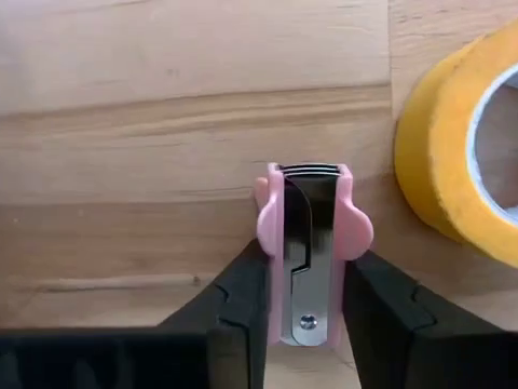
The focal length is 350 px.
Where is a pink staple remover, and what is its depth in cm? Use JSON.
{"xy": [315, 233], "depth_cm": 9.1}
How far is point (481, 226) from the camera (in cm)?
8.3
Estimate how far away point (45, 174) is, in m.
0.111
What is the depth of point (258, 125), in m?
0.107
